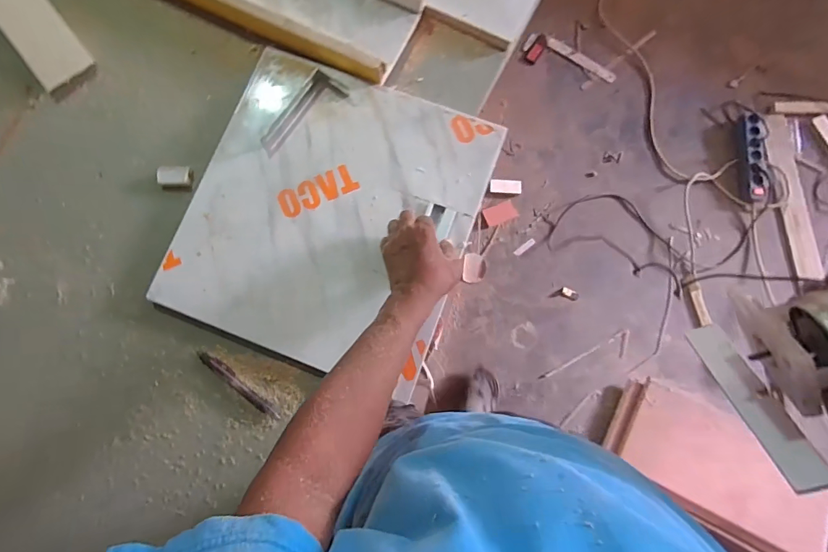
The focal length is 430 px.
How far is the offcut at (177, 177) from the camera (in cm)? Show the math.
Endpoints: (156, 177), (193, 177)
True size: about 5.6 cm
Apparent size = 193 - 156 = 37 px
Distance = focal length * true size / apparent size = 430 * 5.6 / 37 = 65.1 cm
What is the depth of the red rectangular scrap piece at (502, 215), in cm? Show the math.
Endpoints: (482, 222), (516, 208)
True size: about 12.6 cm
Apparent size = sqrt((516 - 482)^2 + (222 - 208)^2) = 37 px
Distance = focal length * true size / apparent size = 430 * 12.6 / 37 = 146.4 cm
